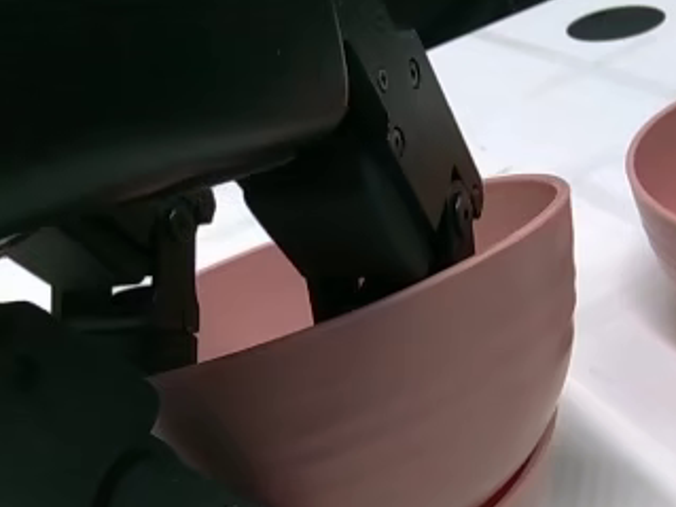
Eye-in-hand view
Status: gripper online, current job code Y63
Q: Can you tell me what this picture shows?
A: A black robotic gripper reaches over the rim of a pink bowl stacked on another, with one more pink bowl partly visible at the right on a white surface.
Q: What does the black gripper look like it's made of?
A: Metal and plastic, it seems
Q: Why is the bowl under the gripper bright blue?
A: It isn't blue; the bowl under the gripper is a dusty pink.
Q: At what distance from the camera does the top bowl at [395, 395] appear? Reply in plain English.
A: Roughly 12.5 cm from the viewpoint.
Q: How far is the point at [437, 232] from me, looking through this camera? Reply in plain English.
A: It's about 13.4 cm away.
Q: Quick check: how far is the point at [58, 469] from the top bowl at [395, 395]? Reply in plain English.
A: About 5.1 cm, straight-line.
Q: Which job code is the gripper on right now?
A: Y63
